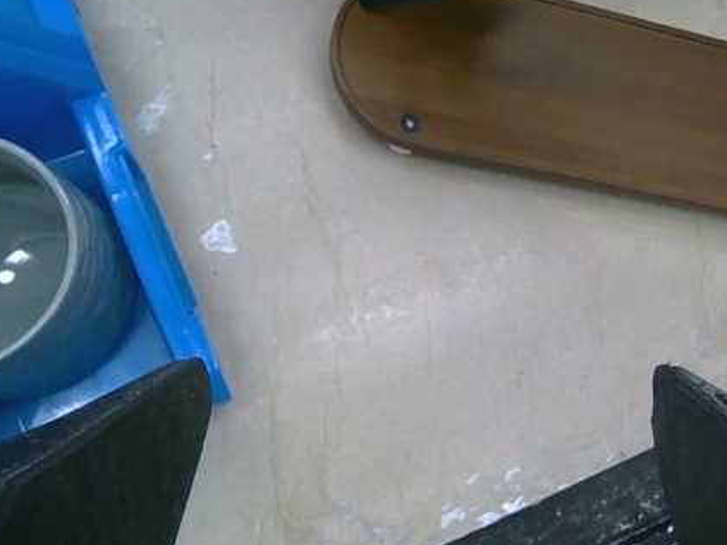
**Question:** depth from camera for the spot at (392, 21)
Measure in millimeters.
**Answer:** 376 millimeters

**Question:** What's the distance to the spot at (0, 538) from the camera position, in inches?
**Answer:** 3.5 inches

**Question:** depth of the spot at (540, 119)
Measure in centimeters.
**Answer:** 37.9 centimeters

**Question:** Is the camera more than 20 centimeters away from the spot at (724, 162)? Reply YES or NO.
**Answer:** YES

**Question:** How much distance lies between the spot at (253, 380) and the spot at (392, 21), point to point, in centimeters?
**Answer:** 19.2 centimeters

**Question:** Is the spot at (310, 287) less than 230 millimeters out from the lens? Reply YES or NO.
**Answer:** NO

